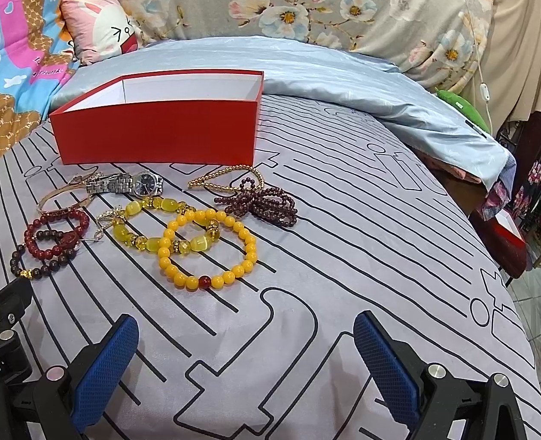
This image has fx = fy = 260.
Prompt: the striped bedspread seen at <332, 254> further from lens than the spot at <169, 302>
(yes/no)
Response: Yes.

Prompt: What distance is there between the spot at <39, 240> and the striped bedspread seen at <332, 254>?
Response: 234 mm.

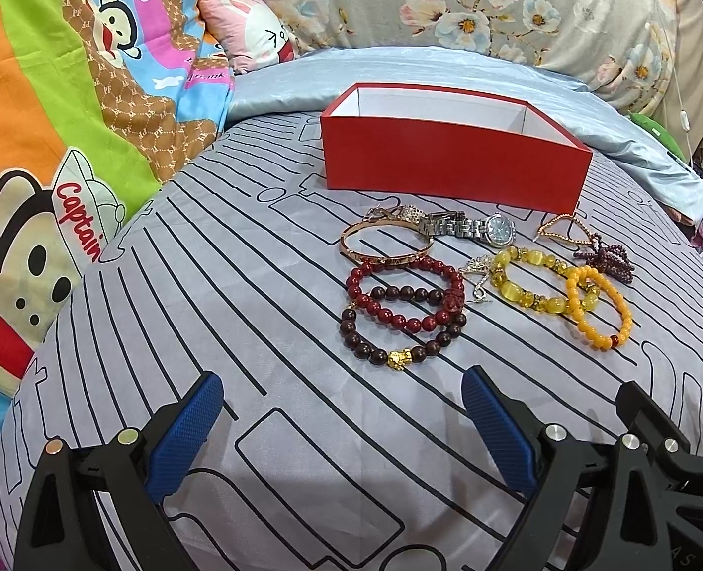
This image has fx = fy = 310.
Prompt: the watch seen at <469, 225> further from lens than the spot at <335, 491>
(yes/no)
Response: Yes.

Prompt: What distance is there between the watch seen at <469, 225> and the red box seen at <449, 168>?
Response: 52 mm.

